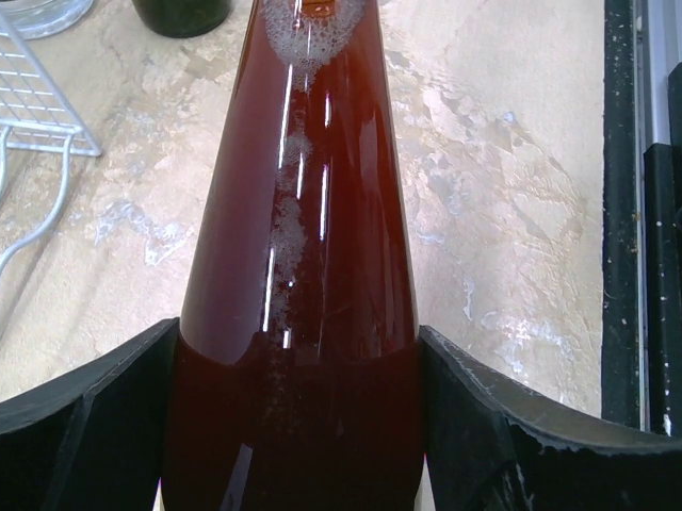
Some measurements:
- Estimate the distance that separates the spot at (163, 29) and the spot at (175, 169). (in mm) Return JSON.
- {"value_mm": 127}
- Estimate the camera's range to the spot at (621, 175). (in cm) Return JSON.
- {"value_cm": 29.2}
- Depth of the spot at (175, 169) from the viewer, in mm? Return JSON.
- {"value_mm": 288}
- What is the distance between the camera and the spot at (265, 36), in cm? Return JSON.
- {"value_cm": 11.2}
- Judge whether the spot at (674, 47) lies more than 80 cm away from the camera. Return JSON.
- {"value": false}
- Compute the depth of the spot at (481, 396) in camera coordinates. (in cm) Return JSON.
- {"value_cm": 8.9}
